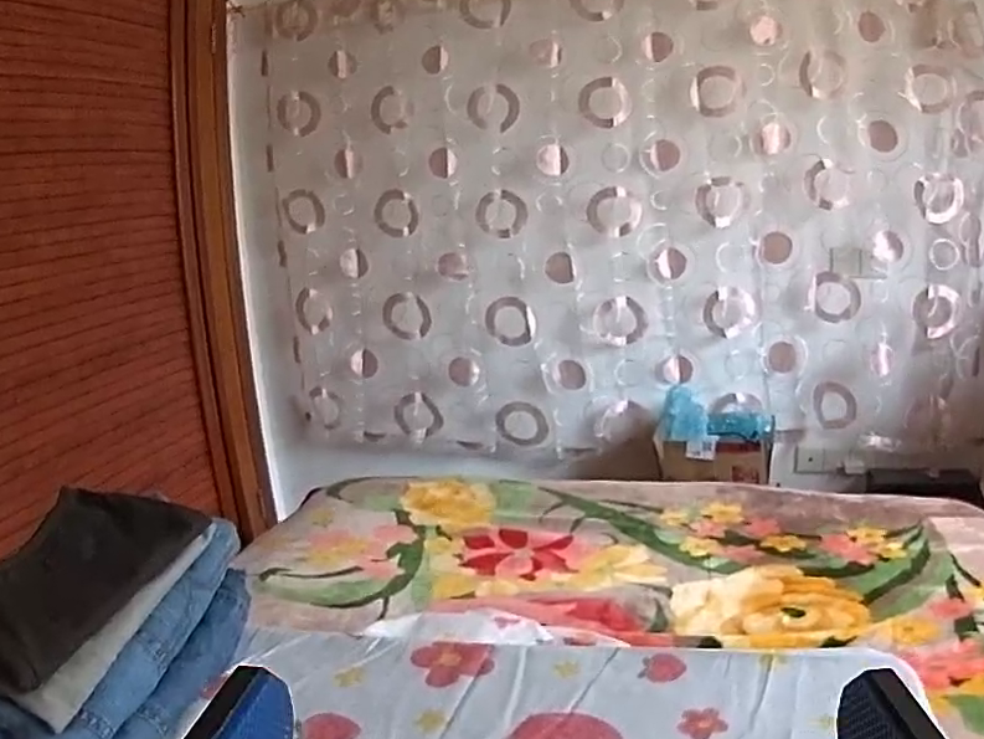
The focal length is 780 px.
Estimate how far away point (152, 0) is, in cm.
101.8
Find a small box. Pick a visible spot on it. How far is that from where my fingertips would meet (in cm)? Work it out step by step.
Where the fingertips would meet: at (578, 696), depth ≈ 12.9 cm
Small box: at (732, 456), depth ≈ 189.8 cm
Forward = object depth - fingertip depth = 189.8 - 12.9 = 176.9 cm
Right of the fingertips ≈ 39.6 cm
Down from the fingertips ≈ -9.8 cm
Straight-line distance = √(forward² + right² + down²) = √(176.9² + 39.6² + (-9.8)²) = 181.5 cm
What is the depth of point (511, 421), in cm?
221.4
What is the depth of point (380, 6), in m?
1.862
